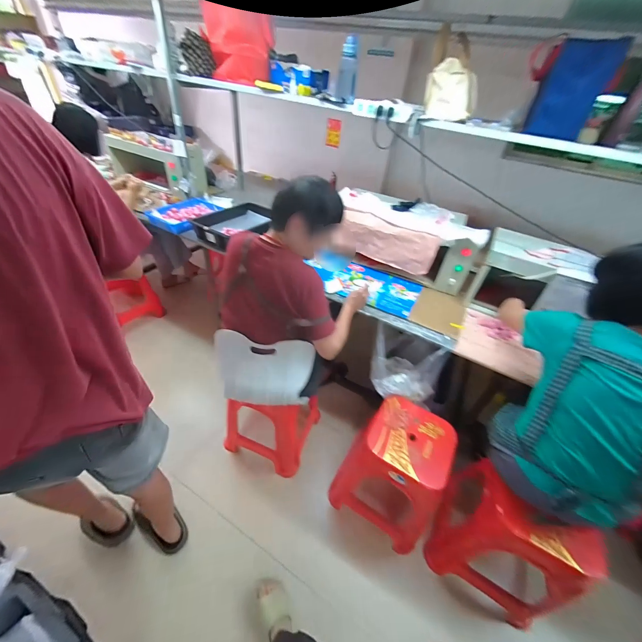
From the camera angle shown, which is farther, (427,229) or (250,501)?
(250,501)

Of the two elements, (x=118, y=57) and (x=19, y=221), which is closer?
(x=19, y=221)

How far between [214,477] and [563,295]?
5.720 feet

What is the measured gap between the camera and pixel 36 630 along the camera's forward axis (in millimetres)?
778

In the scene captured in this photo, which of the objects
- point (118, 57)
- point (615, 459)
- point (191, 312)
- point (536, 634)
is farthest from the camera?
point (191, 312)

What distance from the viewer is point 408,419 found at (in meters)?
1.100

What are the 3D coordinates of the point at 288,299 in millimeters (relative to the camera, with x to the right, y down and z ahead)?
(-95, -63, 832)

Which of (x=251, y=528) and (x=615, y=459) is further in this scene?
(x=251, y=528)

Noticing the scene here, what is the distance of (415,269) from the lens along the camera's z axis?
1303 millimetres

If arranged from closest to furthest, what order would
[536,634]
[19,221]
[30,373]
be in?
1. [19,221]
2. [30,373]
3. [536,634]

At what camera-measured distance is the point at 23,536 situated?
39.81 inches

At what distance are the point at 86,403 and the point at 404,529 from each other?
113.8 centimetres

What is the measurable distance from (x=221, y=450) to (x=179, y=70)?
80.25 inches

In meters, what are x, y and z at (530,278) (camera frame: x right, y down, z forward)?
(0.813, -0.166, 1.097)

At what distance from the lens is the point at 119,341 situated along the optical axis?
0.604 meters

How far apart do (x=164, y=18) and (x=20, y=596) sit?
7.584 feet

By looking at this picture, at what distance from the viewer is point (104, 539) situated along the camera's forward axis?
3.557 ft

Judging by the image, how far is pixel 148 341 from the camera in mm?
1559

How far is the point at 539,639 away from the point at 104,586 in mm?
1604

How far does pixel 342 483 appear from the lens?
1.211 m

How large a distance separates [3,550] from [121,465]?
0.805 metres

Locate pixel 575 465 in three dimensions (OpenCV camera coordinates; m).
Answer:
(0.673, 0.383, 0.748)

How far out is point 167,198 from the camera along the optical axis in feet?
6.366
